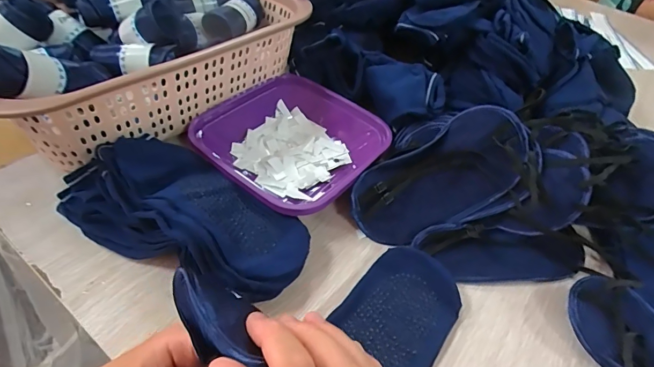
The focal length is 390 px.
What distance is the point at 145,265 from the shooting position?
1.188 feet

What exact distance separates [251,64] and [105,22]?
201mm

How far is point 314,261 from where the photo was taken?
0.377m

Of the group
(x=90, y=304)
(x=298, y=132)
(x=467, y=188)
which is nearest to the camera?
(x=90, y=304)

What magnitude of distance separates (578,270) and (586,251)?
0.108 ft

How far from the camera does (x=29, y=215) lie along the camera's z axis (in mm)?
393

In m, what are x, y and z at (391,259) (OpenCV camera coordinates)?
(0.062, 0.072, 0.377)

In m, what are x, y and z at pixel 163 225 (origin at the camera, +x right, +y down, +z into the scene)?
(-0.138, 0.036, 0.333)

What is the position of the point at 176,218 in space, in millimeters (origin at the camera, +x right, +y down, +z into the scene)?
(-125, 29, 327)

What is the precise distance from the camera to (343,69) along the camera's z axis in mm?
548

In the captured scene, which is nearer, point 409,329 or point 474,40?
point 409,329

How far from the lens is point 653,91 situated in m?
0.704

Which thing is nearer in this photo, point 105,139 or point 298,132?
point 105,139

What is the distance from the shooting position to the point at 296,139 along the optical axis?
1.624ft

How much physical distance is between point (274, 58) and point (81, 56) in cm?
22.2

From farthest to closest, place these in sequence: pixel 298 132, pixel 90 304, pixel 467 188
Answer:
pixel 298 132 → pixel 467 188 → pixel 90 304

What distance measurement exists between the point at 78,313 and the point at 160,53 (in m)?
0.287

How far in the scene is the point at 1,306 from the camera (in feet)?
1.671

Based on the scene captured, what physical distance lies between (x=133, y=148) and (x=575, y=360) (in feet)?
1.464

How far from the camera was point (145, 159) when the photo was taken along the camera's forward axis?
14.74 inches

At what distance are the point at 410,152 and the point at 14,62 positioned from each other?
1.214 ft

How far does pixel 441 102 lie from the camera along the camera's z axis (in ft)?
1.582

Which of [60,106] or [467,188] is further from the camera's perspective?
[467,188]
